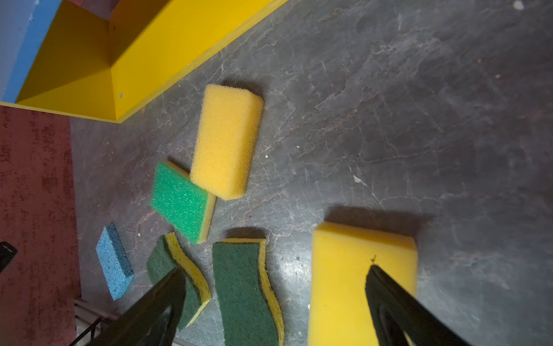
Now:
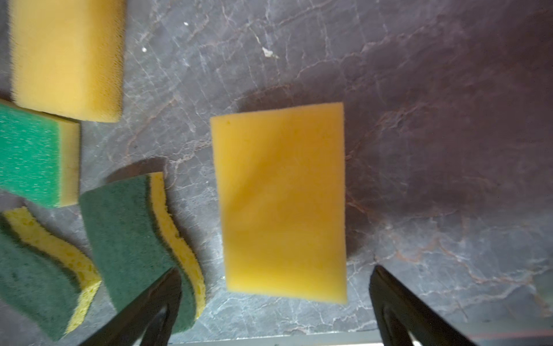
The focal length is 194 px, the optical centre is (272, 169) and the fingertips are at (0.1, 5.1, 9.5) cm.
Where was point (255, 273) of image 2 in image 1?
out of view
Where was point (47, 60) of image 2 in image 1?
[213, 162]
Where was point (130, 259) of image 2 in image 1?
[240, 299]
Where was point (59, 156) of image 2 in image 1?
[205, 213]
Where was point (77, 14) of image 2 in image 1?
[236, 142]
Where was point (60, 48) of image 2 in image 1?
[222, 157]
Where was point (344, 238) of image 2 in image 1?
out of view
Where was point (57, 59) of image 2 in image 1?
[219, 163]
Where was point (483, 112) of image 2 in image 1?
out of view
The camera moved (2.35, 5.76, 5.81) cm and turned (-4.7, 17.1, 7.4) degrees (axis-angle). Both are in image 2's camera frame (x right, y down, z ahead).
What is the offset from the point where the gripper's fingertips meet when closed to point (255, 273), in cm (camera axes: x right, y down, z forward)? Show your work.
Same point in image 1: out of view, so can't triangulate
Depth by eye ≈ 11.1 cm
Right of the camera ≈ -1.0 cm
Down from the camera ≈ 5.5 cm
Offset = (right, down, depth) - fingertips = (-1.0, 5.5, 11.1) - (0.1, 5.1, 9.5) = (-1.1, 0.4, 1.6) cm
Between the fingers? maybe
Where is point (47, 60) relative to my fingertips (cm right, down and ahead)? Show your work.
Same point in image 1: (213, 162)
Lens distortion: small
With the camera's turn undone = (213, 162) rotated by (4.7, -17.1, -7.4) degrees = (139, 157)
Shift in y = 157 - 60 = 97 px
Pixels from centre = 157 - 169 = -12 px
Depth = (focal length · move down - pixels from centre · move ahead) / shift = (194 · 5.76 - (-12) · 5.81) / 97 = (1117.44 - (-69.72)) / 97 = 1187.16 / 97 = 12.2 cm
Right of the camera ≈ -14.2 cm
Down from the camera ≈ -6.3 cm
Offset = (right, down, depth) - fingertips = (-14.2, -6.3, 12.2) - (0.1, 5.1, 9.5) = (-14.3, -11.4, 2.7) cm
Between the fingers? no
